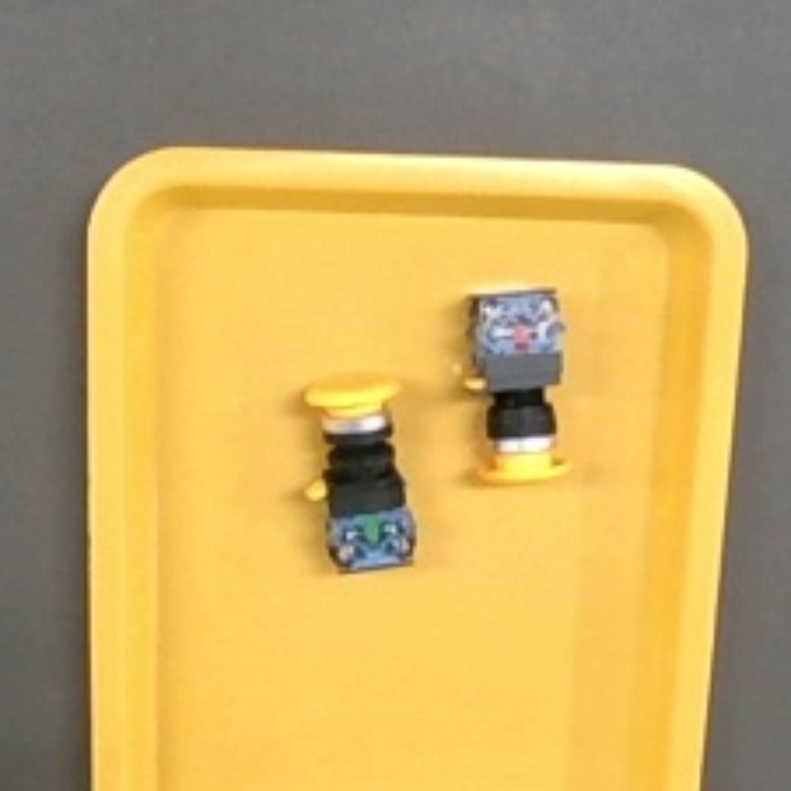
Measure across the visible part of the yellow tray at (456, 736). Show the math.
True size ≈ 26.5 cm
Edges: (92, 539), (719, 539)
Apparent size = 719 - 92 = 627 px
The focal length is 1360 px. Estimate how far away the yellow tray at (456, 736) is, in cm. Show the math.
Depth = focal length × true size / apparent size = 1360 × 26.5 / 627 = 57.5 cm
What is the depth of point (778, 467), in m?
0.602
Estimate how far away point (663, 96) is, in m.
0.566
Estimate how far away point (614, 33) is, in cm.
55.9
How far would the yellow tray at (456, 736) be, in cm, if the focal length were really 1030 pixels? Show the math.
Depth = focal length × true size / apparent size = 1030 × 26.5 / 627 = 43.5 cm
